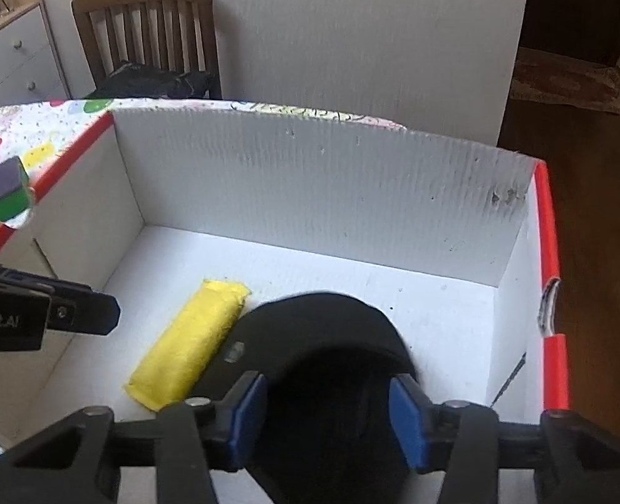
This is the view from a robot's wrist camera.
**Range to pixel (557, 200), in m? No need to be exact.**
1.48 m

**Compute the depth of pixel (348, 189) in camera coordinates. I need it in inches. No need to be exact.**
11 in

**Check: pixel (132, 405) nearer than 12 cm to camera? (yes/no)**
no

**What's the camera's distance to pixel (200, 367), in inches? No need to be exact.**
10 in

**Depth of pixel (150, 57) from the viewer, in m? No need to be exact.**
1.14 m

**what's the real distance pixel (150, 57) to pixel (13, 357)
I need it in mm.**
1112 mm

